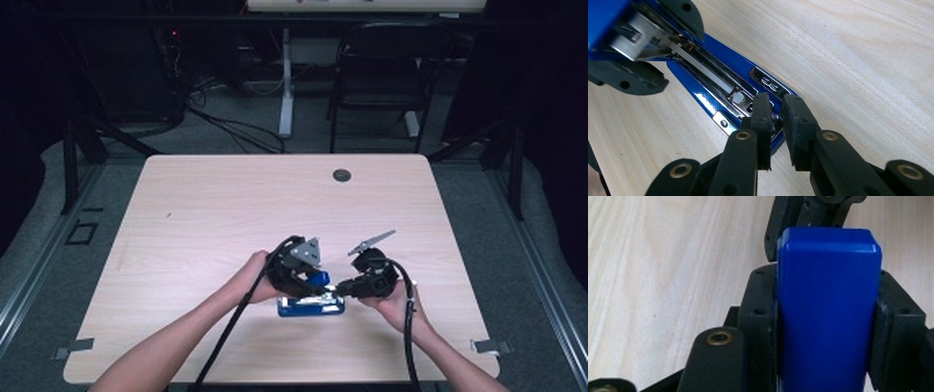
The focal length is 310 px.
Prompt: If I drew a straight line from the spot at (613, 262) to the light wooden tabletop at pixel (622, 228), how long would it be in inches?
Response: 1.0 inches.

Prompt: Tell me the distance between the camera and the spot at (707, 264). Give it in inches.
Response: 7.8 inches.

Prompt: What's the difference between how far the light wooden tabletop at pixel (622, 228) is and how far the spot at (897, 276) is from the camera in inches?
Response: 1.2 inches.

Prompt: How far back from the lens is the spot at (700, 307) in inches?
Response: 7.4 inches.

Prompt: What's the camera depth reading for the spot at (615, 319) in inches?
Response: 7.5 inches.

